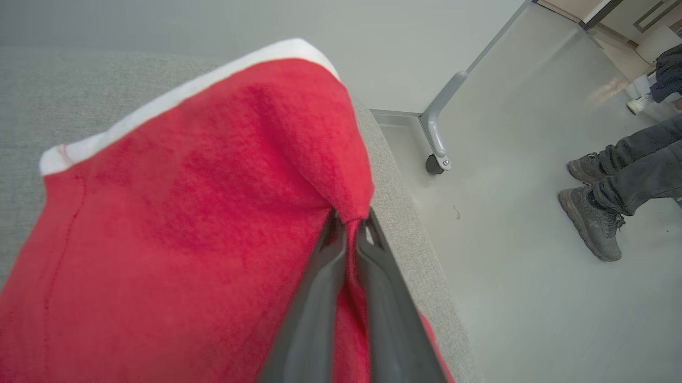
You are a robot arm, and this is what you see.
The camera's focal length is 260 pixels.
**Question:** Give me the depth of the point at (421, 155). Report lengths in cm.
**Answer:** 78.6

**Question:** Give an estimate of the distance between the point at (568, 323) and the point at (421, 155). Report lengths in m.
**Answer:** 0.656

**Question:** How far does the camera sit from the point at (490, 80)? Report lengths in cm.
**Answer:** 120.4

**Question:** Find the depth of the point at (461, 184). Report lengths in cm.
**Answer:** 84.8

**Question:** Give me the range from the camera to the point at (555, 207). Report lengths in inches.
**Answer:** 43.3

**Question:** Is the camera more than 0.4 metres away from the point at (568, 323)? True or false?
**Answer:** true

